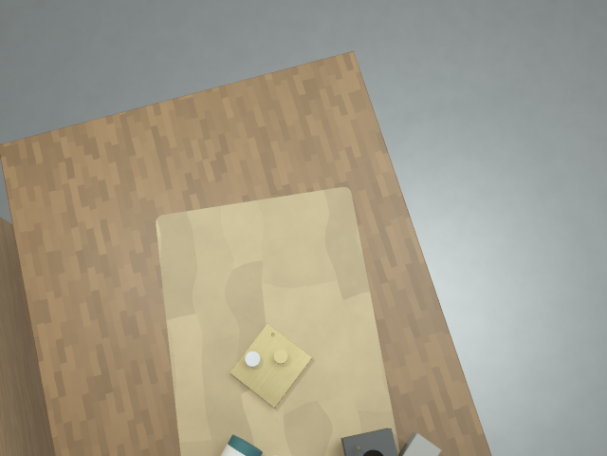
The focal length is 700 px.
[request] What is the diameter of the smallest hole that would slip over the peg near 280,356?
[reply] Roughly 0.02 m.
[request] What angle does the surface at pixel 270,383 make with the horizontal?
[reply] Roughly 0°.
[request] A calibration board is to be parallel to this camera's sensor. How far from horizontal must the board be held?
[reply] Roughly 15°.
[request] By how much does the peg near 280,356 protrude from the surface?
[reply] Roughly 0.01 m.
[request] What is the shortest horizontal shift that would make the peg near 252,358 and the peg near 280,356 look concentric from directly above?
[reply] Roughly 0.05 m.
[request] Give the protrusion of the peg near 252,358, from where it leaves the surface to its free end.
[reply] Roughly 0.01 m.
